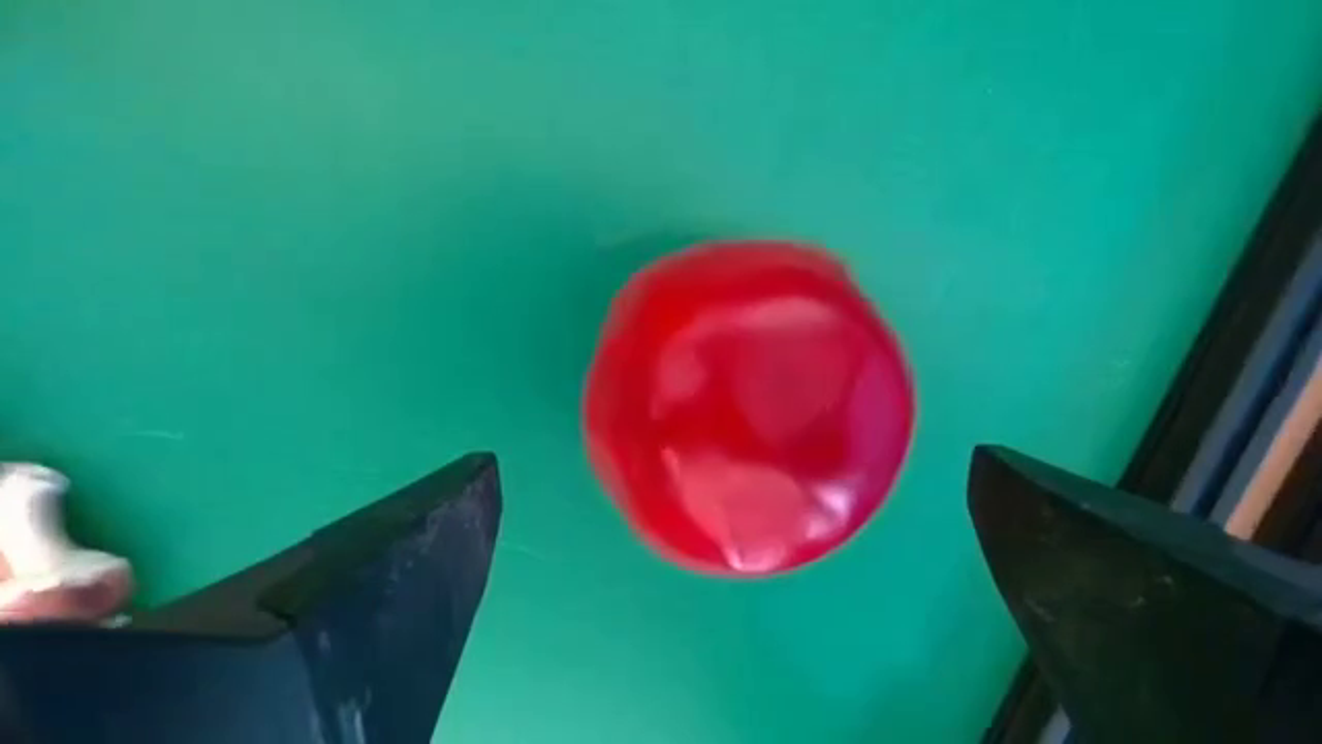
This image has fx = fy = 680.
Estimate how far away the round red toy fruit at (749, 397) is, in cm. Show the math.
Physical size ≈ 6.3 cm
Endpoints: (749, 242), (749, 573)
Size in pixels = 573 - 242 = 331 px
Distance = focal length × physical size / size in pixels = 680 × 6.3 / 331 = 12.9 cm
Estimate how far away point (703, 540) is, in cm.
12.4
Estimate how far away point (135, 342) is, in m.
0.154
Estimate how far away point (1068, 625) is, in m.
0.077
